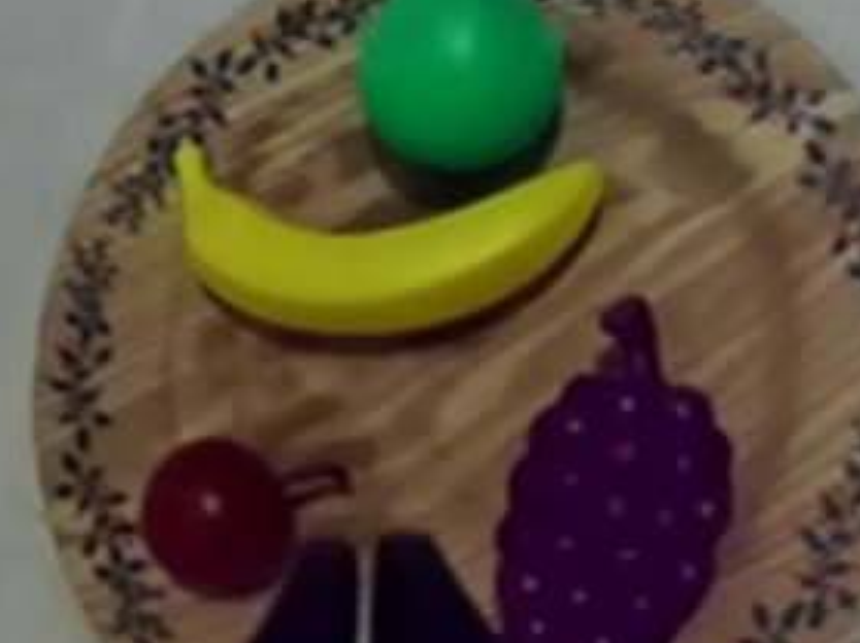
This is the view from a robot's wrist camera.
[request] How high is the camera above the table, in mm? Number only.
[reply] 398
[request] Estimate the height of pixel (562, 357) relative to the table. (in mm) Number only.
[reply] 0
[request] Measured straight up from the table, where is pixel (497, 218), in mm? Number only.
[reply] 35
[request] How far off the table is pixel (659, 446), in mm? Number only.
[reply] 50
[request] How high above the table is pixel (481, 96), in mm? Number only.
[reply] 49
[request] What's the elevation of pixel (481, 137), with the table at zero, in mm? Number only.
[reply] 39
